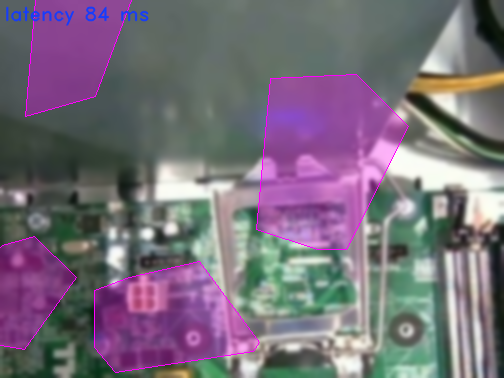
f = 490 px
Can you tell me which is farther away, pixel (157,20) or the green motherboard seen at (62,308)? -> the green motherboard seen at (62,308)
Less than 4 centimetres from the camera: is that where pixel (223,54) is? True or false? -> false
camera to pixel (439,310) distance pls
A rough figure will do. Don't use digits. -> seventeen centimetres
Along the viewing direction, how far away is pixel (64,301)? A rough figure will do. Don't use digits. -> eighteen centimetres
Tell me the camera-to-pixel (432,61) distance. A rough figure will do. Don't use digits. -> nineteen centimetres
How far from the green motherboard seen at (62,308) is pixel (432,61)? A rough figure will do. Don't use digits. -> seventeen centimetres
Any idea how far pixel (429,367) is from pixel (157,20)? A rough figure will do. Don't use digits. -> fourteen centimetres
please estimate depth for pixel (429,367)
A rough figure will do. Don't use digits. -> sixteen centimetres
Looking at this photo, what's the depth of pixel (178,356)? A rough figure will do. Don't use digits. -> seventeen centimetres
